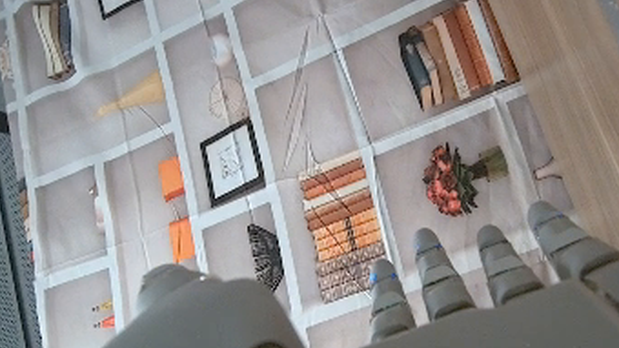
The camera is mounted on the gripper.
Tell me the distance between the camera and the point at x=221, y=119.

The distance between the lens and the point at x=221, y=119 is 27.8 inches.

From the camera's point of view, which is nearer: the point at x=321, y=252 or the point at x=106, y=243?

Comparing the point at x=321, y=252 with the point at x=106, y=243, the nearer to the camera is the point at x=321, y=252.

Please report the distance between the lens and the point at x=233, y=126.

Looking through the camera, the point at x=233, y=126 is about 27.3 inches away.

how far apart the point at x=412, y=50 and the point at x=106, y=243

The vector from the point at x=412, y=50 to the point at x=106, y=243 has a length of 22.6 inches.

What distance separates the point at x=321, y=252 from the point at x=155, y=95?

distance from the point at x=321, y=252 to the point at x=155, y=95 is roughly 15.7 inches

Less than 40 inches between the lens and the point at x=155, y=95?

yes

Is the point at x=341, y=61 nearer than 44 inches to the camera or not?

yes

